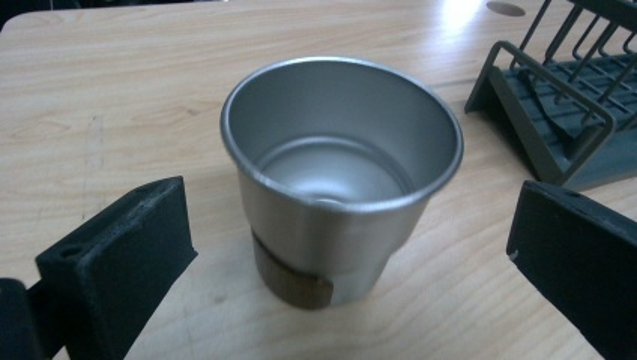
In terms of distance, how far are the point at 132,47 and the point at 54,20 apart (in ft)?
0.325

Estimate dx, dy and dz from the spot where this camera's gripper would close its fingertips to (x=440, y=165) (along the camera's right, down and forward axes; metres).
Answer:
(0.034, -0.013, 0.001)

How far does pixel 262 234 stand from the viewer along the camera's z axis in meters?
0.116

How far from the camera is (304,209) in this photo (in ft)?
0.280

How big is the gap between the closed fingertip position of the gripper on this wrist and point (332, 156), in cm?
5.2

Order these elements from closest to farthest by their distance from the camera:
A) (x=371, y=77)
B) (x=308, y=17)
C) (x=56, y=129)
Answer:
(x=371, y=77), (x=56, y=129), (x=308, y=17)

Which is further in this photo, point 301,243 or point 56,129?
point 56,129

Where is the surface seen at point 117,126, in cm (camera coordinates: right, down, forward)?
(-13.6, -3.6, 22.0)

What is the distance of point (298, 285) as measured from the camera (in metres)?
0.130

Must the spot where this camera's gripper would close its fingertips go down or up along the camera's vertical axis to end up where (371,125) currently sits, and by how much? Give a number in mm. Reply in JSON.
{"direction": "up", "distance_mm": 32}

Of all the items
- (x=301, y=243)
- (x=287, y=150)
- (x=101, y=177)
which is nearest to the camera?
(x=301, y=243)

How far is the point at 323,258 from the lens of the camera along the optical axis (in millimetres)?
110

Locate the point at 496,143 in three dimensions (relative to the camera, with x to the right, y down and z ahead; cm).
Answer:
(12.9, -2.7, 23.6)

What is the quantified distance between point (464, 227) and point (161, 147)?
0.630 feet

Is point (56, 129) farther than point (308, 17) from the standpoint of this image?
No

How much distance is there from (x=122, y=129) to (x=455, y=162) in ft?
0.699

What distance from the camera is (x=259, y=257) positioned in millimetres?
142

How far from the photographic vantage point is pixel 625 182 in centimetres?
21.9

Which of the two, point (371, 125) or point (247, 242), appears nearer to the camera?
point (371, 125)

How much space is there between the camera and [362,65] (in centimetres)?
13.1

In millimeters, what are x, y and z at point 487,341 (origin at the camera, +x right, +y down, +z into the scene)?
(76, 73, 146)

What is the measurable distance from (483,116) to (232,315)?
231 mm

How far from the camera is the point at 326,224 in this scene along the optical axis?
0.090 m

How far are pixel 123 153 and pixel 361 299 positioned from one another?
0.168 meters

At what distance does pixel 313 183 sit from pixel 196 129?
10.4 centimetres

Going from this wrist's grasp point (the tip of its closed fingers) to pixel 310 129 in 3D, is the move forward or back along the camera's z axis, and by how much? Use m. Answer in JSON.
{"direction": "forward", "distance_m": 0.039}

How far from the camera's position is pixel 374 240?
0.100 meters
